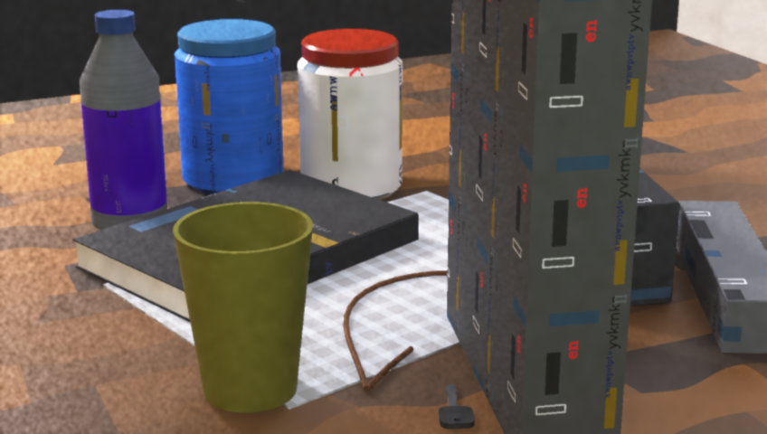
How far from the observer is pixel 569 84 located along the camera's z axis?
0.654 meters

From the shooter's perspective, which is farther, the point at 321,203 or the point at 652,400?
the point at 321,203

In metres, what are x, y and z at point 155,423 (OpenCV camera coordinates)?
(-0.134, 0.121, 0.779)

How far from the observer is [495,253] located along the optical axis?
757 millimetres

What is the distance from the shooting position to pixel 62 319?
0.910 metres

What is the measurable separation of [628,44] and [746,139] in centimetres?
67.1

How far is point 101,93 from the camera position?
1.018m

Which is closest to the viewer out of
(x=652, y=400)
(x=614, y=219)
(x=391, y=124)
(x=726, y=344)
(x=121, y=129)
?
(x=614, y=219)

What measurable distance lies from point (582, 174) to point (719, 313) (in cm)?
24.4

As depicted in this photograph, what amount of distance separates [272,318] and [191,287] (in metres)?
0.050

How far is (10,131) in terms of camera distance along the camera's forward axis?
131.0 cm

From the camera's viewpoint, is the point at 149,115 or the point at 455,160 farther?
the point at 149,115

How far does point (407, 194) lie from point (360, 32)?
14.5 centimetres

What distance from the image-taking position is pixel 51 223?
1078 millimetres

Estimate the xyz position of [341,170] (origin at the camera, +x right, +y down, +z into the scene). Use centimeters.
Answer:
(-3.5, -3.9, 110.3)

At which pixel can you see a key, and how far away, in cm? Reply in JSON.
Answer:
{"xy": [455, 412], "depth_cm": 78.2}

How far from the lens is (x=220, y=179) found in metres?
1.127

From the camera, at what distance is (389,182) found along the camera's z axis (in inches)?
44.14

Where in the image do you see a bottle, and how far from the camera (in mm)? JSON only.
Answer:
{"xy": [122, 126], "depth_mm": 1027}
